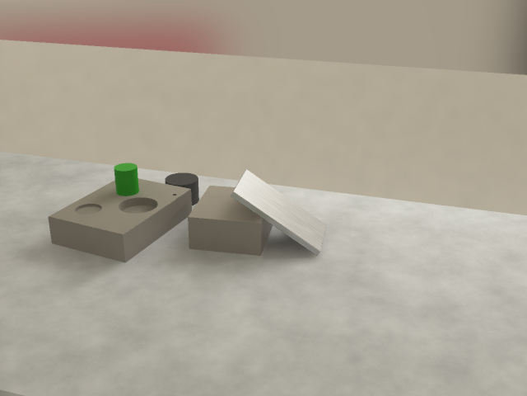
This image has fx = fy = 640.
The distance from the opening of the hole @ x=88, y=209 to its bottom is 0.4 centimetres.
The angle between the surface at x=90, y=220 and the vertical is 90°.
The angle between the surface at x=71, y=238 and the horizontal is 90°.
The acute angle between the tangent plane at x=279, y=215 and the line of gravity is 57°.
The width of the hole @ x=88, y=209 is 3.4 centimetres.
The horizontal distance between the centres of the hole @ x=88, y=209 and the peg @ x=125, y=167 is 7.1 centimetres.
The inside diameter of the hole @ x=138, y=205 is 5.2 centimetres.
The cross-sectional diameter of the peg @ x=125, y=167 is 3.1 centimetres.
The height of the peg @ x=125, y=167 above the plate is 3.7 centimetres.
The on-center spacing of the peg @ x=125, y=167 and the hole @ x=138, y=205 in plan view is 5.1 centimetres.
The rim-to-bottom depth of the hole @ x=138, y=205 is 1.2 centimetres.
